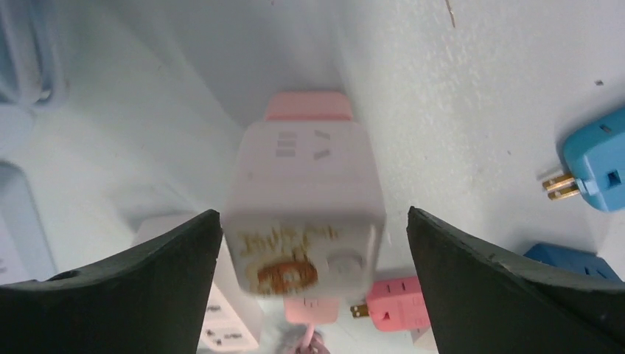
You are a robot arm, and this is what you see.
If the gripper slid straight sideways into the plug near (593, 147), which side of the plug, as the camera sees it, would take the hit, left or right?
left

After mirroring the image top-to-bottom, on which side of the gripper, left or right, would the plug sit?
right

